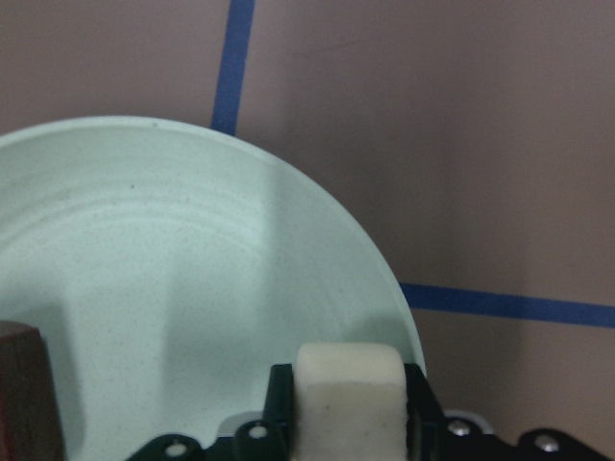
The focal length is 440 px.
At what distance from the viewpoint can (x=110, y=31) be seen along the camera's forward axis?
6.73 inches

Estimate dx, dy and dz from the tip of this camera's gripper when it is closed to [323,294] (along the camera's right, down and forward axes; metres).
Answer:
(-0.007, -0.034, 0.007)

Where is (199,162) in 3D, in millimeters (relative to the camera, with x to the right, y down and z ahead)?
(-39, -23, 153)

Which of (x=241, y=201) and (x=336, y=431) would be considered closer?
(x=336, y=431)

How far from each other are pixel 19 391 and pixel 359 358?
0.10m

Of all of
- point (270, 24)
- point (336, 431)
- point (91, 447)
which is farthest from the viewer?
point (270, 24)

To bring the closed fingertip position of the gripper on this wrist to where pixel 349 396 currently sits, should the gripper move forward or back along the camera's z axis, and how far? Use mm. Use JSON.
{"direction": "back", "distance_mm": 27}

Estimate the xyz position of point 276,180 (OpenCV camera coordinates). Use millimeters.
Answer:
(-12, -17, 153)

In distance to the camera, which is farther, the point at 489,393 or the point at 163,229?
the point at 489,393

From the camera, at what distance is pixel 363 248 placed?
0.511ft

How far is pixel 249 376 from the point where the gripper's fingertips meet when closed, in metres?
0.04

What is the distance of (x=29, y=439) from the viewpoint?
13.0 centimetres

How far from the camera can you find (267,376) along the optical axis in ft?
0.55

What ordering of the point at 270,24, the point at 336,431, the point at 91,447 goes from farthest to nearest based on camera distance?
1. the point at 270,24
2. the point at 91,447
3. the point at 336,431

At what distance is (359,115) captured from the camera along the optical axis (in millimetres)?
184

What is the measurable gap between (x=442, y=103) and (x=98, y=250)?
149mm

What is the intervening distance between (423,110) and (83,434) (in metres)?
0.18

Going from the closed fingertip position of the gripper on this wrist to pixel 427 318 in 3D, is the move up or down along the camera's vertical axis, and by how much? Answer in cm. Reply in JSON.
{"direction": "up", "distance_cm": 2.2}

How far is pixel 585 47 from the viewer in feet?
0.67

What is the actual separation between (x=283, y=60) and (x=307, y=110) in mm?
23

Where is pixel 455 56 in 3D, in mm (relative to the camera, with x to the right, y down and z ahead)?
(63, -75, 193)

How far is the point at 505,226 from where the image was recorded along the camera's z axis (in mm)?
191

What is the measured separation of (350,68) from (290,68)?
25mm

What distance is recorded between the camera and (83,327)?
15.8cm

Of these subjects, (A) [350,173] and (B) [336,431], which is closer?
(B) [336,431]

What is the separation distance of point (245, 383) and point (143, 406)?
37mm

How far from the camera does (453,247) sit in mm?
187
